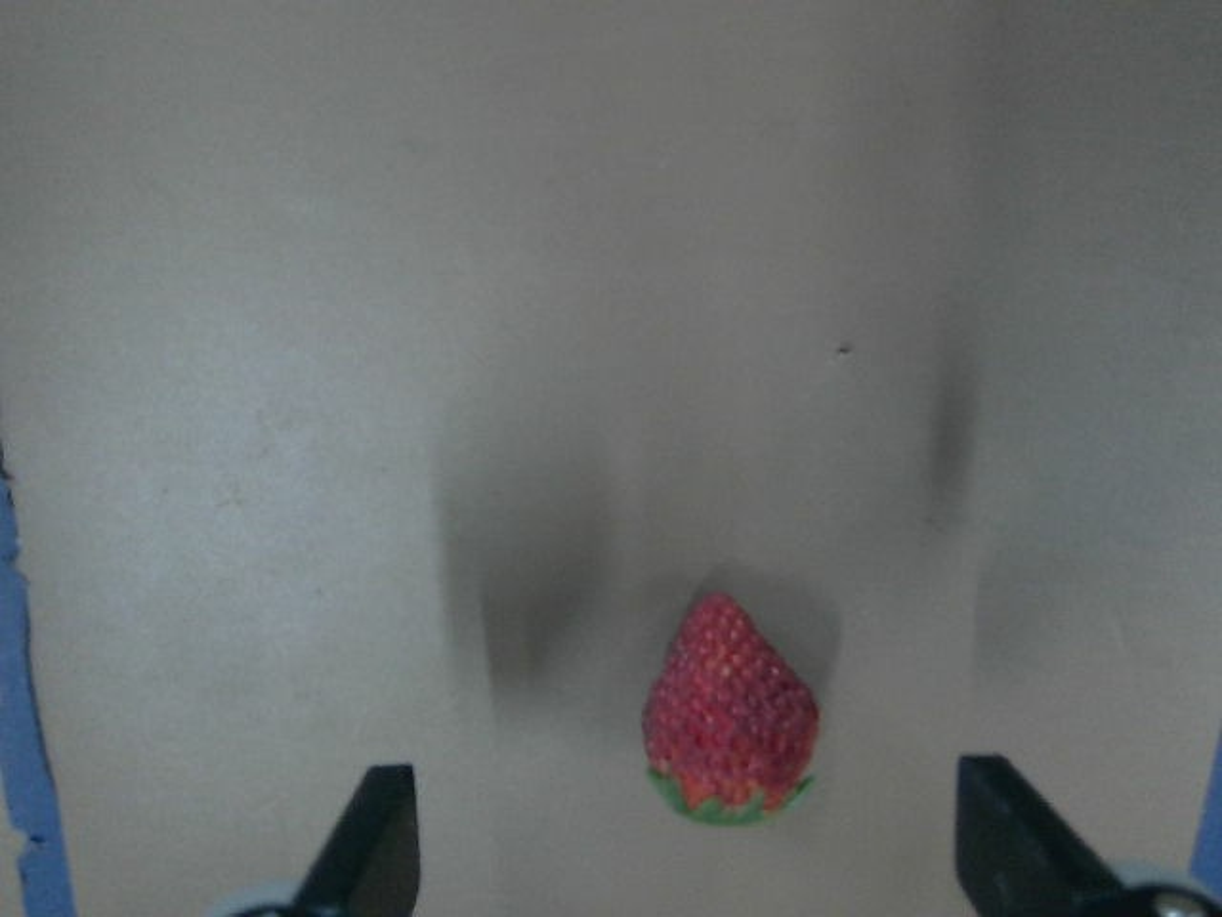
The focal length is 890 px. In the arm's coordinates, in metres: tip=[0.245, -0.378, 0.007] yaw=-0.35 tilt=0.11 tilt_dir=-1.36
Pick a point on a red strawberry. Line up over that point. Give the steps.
Red strawberry: at (732, 717)
Going straight down, the gripper lands at: (680, 780)
Error right in the picture ~ 0.008 m
Error up in the picture ~ 0.017 m
Picture right, in the arm's axes = (cos(yaw), sin(yaw)) = (cos(-0.35), sin(-0.35)) = (0.939, -0.343)
Picture up, in the arm's axes = (-sin(yaw), cos(yaw)) = (0.343, 0.939)
Move = error right * picture right + error up * picture up = 0.008 * (0.939, -0.343) + 0.017 * (0.343, 0.939) = (0.013, 0.013) m
New position = tip + move = (0.245, -0.378) + (0.013, 0.013) = (0.258, -0.365) m
Length of the move = sqrt(0.013**2 + 0.013**2) = 0.018 m
Lined up before the move (within 0.02 m)? 0.018 < 0.02, so yes
